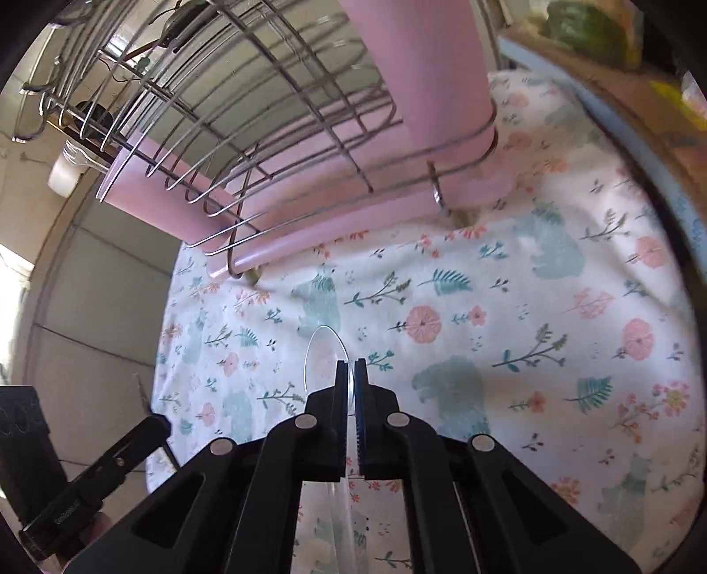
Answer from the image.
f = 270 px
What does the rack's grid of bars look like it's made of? It looks like it is made of metal wire.
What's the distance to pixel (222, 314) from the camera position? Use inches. 9.8 in
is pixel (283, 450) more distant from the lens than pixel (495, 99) No
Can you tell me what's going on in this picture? A black gripper holds a clear, rounded utensil-like object above a white cloth printed with flowers and bears, near a wire rack with pink parts.
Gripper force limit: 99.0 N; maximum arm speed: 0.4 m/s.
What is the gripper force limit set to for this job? 99.0 N
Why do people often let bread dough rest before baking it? Resting gives the yeast time to make gas, so the dough rises and the bread turns out lighter.
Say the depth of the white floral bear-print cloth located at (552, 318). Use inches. 4.7 in
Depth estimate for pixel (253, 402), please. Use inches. 7.6 in
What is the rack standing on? A patterned white cloth
